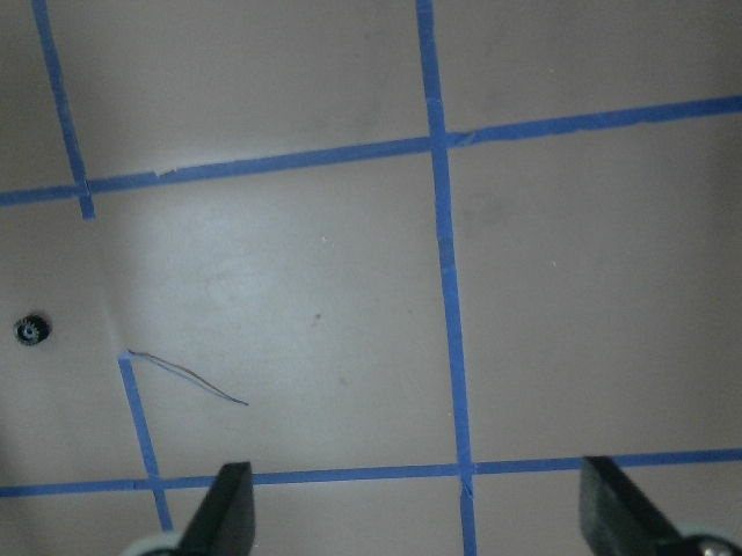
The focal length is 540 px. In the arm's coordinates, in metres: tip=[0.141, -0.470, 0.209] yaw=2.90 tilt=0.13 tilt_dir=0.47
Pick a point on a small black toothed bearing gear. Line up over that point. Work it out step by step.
Small black toothed bearing gear: pixel (31, 329)
Where the gripper would land: (422, 299)
Error right in the picture ≈ -0.290 m
Error up in the picture ≈ -0.023 m
Picture right, in the arm's axes = (cos(yaw), sin(yaw)) = (cos(2.90), sin(2.90)) = (-0.971, 0.239)
Picture up, in the arm's axes = (-sin(yaw), cos(yaw)) = (-0.239, -0.971)
Move = error right × picture right + error up × picture up = -0.290 × (-0.971, 0.239) + (-0.023) × (-0.239, -0.971) = (0.287, -0.047) m
Target = tip + move = (0.141, -0.470) + (0.287, -0.047) = (0.428, -0.517) m
Length of the move = √(0.287² + (-0.047)²) = 0.291 m
Lined up already (within 0.02 m)? 0.291 ≥ 0.02, so no
